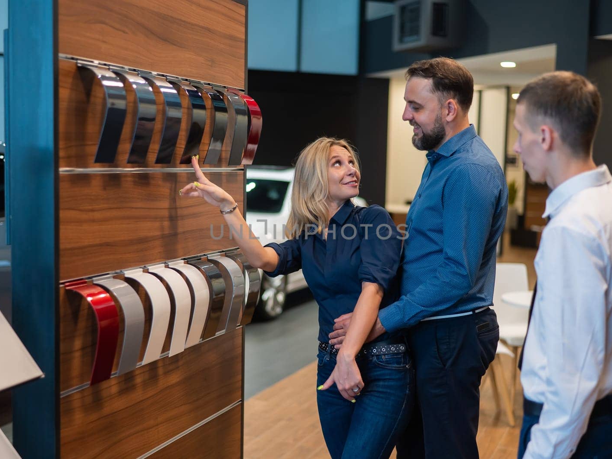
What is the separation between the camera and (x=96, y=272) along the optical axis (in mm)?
1857

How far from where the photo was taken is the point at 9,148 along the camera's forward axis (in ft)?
5.94

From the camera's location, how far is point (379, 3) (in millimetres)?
10020

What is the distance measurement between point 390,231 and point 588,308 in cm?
85

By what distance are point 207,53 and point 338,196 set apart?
71 cm

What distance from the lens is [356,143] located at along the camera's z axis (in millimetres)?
9607

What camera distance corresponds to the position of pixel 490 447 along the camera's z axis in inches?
141

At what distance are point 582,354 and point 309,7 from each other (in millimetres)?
8651

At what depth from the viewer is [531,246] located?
12.8 meters

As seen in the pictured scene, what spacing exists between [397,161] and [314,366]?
22.0 feet

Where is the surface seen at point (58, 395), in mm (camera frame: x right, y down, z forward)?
(-691, 462, 1780)

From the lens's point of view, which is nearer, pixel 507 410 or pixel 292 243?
pixel 292 243

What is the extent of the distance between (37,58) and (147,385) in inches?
42.6

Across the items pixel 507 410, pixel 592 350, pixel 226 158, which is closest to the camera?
pixel 592 350

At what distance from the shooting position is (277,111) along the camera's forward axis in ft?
30.4

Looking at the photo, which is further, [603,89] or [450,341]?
[603,89]

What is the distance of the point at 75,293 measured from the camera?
1.78 m

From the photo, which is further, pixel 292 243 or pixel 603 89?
pixel 603 89

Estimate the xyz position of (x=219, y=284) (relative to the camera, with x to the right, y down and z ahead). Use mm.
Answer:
(-298, 190, 2192)

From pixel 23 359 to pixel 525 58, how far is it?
288 inches

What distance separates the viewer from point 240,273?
2.31 m

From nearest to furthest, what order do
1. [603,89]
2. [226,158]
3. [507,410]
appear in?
[226,158]
[507,410]
[603,89]

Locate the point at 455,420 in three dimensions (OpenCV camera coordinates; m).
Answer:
(0.47, 0.61, 2.02)
